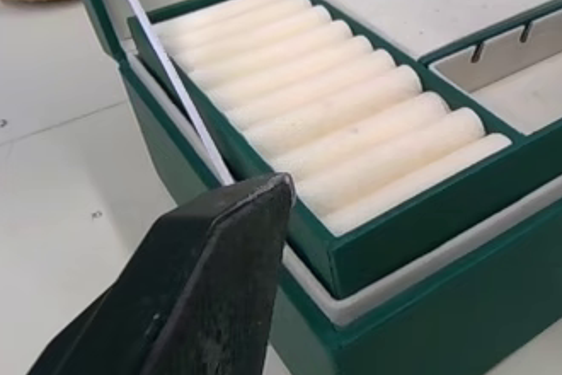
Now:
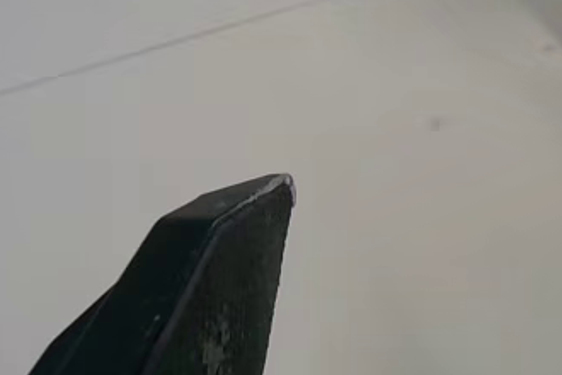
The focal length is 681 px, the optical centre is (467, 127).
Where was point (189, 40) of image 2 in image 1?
out of view
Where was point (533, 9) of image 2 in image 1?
[97, 175]
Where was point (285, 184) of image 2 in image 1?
on the gripper
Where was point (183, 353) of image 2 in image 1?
on the gripper
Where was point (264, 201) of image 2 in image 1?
on the gripper
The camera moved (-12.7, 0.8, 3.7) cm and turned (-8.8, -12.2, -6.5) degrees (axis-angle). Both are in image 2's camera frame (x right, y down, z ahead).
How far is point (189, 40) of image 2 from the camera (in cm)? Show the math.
Match in image 1: out of view, so can't triangulate
Depth ≈ 29.7 cm
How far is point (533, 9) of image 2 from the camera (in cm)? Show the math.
Match in image 1: (97, 175)
Lens distortion: small
Corrected for the turn = (97, 175) rotated by (8.8, 12.2, 6.5) degrees = (269, 39)
Parallax in x = 269 - 533 = -264 px
Pixels from centre = 269 - 467 = -198 px
Depth = (focal length · move right - pixels from centre · move ahead) / parallax = (681 · (-12.7) - (-198) · 3.7) / (-264) = (-8648.7 - (-732.6)) / (-264) = -7916.1 / (-264) = 30.0 cm
